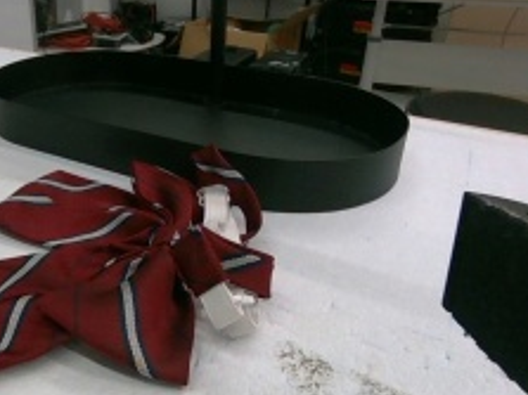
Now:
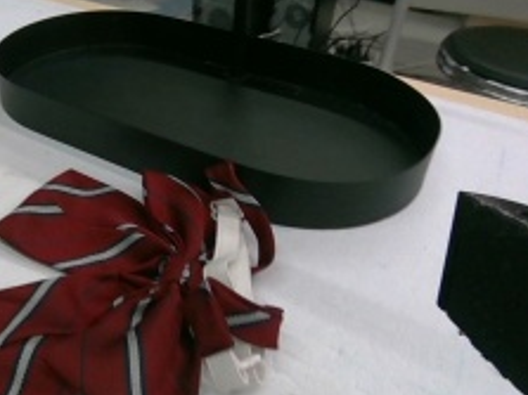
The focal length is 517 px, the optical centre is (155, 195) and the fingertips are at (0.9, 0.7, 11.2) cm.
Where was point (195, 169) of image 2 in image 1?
[181, 161]
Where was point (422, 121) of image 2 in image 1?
[390, 119]
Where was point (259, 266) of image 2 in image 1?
[247, 233]
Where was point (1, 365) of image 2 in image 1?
out of view
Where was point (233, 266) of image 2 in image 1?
[223, 227]
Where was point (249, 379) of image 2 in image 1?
[245, 314]
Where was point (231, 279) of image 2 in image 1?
[222, 233]
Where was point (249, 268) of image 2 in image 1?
[239, 232]
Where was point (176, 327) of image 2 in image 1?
[169, 281]
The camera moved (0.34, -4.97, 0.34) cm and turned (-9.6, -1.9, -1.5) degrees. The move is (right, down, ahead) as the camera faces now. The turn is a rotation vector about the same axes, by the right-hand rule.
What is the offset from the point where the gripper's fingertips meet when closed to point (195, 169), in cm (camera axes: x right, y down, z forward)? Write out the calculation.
Match in image 1: (181, 161)
Lens distortion: small
With the camera's turn undone = (181, 161) rotated by (9.6, 1.9, 1.5) degrees = (201, 73)
Disparity in y = 73 - 169 = -96 px
Pixels from centre = 73 - 195 = -122 px
Depth = (focal length * move down - pixels from centre * move ahead) / disparity = (517 * (-4.97) - (-122) * 0.34) / (-96) = (-2569.49 - (-41.48)) / (-96) = -2528.01 / (-96) = 26.3 cm
Right of the camera = (x - centre x) * depth / focal length = (195 - 155) * 26.3 / 517 = 2.0 cm
Down from the camera = (y - centre y) * depth / focal length = (169 - 195) * 26.3 / 517 = -1.3 cm
From the fingertips = (right, down, depth) - fingertips = (2.0, -1.3, 26.3) - (0.9, 0.7, 11.2) = (1.1, -2.0, 15.1) cm
Would the fingertips close on that exact spot? no
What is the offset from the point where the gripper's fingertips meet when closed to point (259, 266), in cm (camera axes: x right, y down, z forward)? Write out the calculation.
Match in image 1: (247, 233)
Lens distortion: small
With the camera's turn undone = (247, 233) rotated by (9.6, 1.9, 1.5) degrees = (265, 149)
Disparity in y = 149 - 266 = -117 px
Pixels from centre = 149 - 195 = -46 px
Depth = (focal length * move down - pixels from centre * move ahead) / disparity = (517 * (-4.97) - (-46) * 0.34) / (-117) = (-2569.49 - (-15.64)) / (-117) = -2553.85 / (-117) = 21.8 cm
Right of the camera = (x - centre x) * depth / focal length = (259 - 155) * 21.8 / 517 = 4.4 cm
Down from the camera = (y - centre y) * depth / focal length = (266 - 195) * 21.8 / 517 = 3.0 cm
From the fingertips = (right, down, depth) - fingertips = (4.4, 3.0, 21.8) - (0.9, 0.7, 11.2) = (3.5, 2.3, 10.6) cm
Would the fingertips close on that exact spot? no
